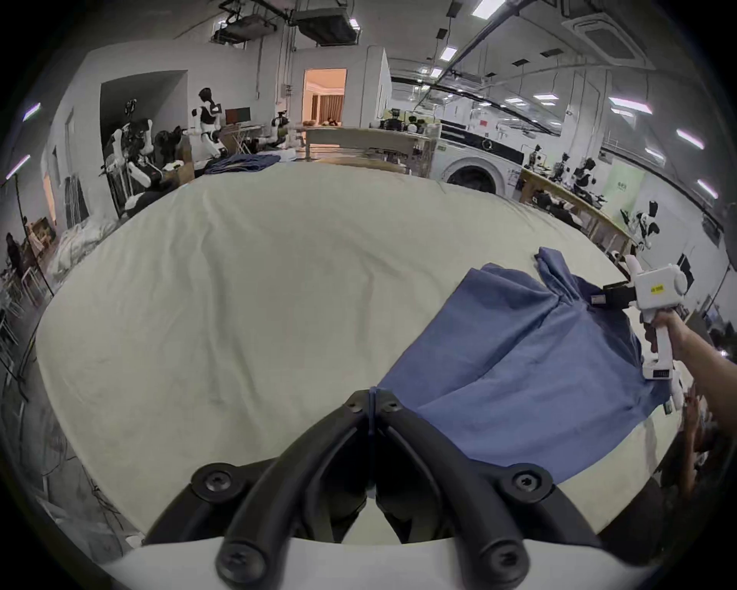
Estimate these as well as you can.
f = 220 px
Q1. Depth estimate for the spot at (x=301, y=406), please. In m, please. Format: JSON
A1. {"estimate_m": 0.157}

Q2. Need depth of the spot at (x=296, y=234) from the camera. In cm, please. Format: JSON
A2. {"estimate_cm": 33.7}

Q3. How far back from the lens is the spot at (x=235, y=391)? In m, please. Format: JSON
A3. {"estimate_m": 0.154}

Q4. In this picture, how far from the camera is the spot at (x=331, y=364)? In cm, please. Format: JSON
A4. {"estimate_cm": 18.9}

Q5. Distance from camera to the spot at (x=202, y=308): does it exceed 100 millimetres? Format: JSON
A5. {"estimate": true}

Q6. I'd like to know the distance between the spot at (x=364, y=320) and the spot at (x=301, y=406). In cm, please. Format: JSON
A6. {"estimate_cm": 10.8}

